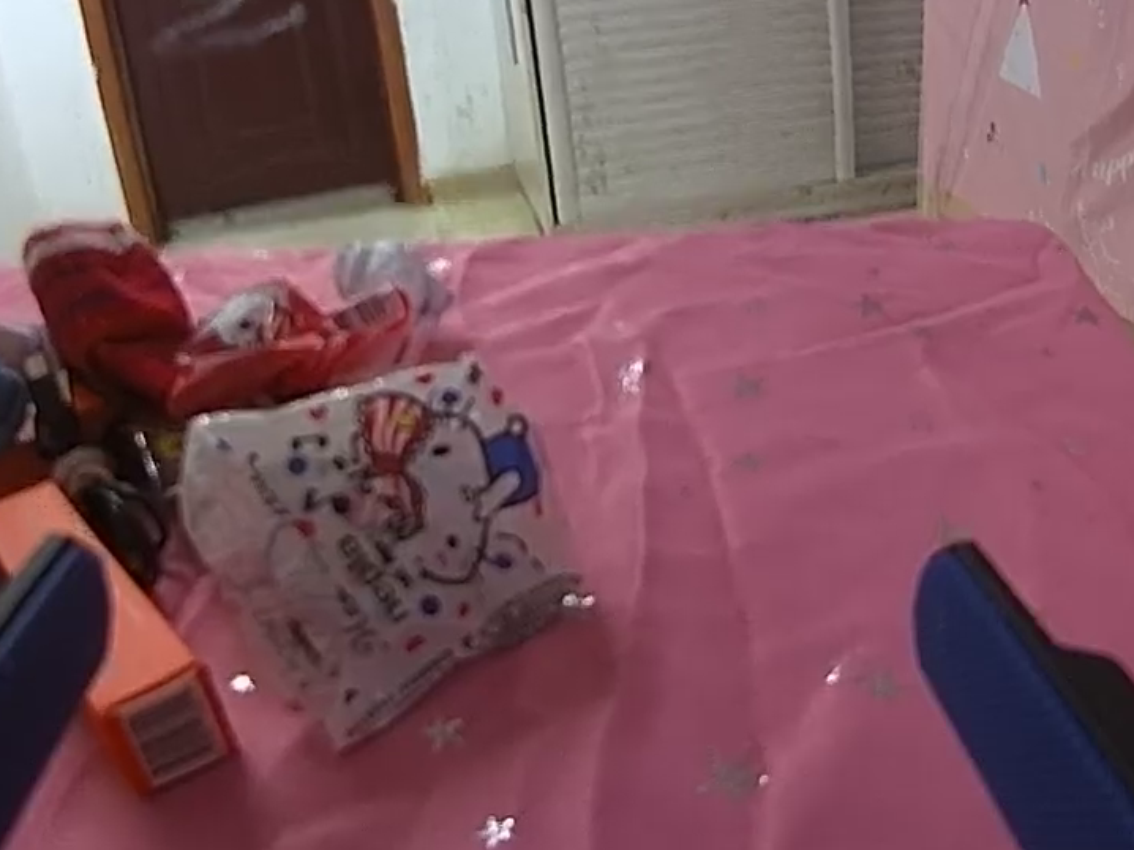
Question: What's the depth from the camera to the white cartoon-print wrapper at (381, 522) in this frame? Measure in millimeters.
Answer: 181 mm

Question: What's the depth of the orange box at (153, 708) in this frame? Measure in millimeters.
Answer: 155 mm

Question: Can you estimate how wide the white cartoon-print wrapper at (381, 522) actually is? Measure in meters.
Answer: 0.068 m

